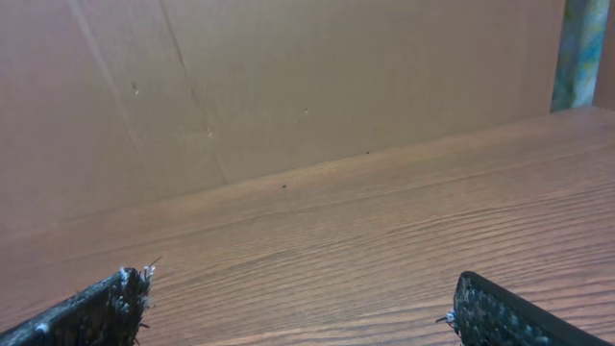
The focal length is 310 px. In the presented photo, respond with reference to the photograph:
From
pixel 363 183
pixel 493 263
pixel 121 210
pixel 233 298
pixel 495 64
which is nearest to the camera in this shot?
pixel 493 263

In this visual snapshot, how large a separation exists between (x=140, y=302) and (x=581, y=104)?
80.2cm

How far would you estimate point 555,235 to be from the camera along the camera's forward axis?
328 mm

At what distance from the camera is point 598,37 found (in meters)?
0.55

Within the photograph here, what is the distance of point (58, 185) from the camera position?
63.6 centimetres

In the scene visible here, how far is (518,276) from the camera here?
11.61 inches

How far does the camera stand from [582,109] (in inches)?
23.18

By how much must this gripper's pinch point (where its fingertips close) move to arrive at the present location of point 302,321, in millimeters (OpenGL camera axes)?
(-2, -113, -211)

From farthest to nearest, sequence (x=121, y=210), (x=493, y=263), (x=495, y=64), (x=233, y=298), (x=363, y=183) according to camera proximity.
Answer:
(x=121, y=210), (x=495, y=64), (x=363, y=183), (x=233, y=298), (x=493, y=263)

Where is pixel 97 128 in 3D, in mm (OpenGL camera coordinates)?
(-395, 83, -589)

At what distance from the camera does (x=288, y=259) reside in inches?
15.47

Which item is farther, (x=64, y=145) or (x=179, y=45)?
(x=64, y=145)

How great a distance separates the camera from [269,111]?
588mm

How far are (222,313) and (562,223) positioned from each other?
0.39 metres

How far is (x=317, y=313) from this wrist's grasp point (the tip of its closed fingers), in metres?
0.24

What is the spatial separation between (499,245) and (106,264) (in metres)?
0.54

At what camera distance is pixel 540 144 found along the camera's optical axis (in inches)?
19.91

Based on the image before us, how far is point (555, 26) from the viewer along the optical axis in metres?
0.54

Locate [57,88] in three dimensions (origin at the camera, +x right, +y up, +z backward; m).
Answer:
(-0.447, 0.149, -0.556)

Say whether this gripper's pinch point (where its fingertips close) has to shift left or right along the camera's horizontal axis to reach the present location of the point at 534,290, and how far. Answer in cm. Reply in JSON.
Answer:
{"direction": "right", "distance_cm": 20.7}

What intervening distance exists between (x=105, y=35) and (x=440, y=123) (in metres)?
0.63

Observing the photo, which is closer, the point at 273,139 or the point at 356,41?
the point at 356,41

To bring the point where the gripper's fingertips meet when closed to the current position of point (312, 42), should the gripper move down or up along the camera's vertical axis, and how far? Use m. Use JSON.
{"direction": "up", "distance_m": 0.259}

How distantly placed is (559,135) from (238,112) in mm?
559

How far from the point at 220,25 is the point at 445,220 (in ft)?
1.52

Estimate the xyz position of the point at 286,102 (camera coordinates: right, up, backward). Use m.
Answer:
(-0.033, 0.129, -0.583)

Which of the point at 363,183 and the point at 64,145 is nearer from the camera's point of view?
the point at 363,183
